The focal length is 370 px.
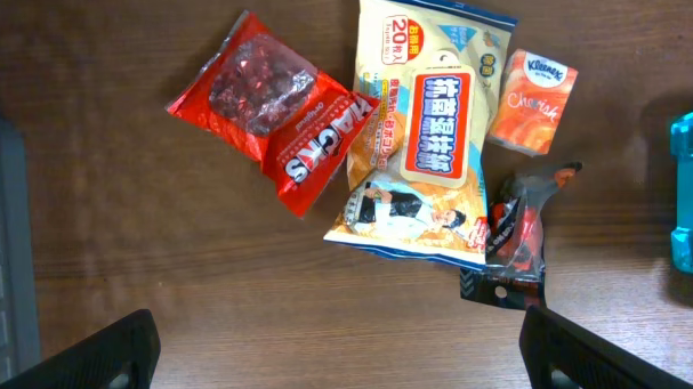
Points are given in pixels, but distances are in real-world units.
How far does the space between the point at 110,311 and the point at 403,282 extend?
0.272 metres

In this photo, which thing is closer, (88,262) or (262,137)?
(262,137)

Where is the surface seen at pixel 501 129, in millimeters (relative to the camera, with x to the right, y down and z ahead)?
(127, -53, 304)

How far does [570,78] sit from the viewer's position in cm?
30.3

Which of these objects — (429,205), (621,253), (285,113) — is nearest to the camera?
(429,205)

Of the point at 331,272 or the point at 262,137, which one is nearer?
the point at 262,137

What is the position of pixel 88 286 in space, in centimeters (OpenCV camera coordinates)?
(-23.9, 8.6, 33.7)

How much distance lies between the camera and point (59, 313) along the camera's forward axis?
33.7cm

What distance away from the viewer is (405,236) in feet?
0.956

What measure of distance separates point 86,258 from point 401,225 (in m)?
0.290

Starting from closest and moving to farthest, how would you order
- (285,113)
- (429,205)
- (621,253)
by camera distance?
1. (429,205)
2. (285,113)
3. (621,253)

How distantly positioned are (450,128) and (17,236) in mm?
384

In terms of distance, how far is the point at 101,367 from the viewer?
0.072m

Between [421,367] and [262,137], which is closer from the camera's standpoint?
[262,137]

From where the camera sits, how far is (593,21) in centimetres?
33.2

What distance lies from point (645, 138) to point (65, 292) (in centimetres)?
54.6

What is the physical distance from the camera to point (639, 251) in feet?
1.085

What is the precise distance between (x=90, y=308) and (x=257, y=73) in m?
0.265

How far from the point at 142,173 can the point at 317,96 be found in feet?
0.585

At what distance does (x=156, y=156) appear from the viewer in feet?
1.104

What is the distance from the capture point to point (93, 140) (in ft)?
1.105

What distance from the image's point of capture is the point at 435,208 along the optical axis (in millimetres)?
284

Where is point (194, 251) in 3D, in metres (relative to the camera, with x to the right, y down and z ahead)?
(-0.139, 0.052, 0.336)
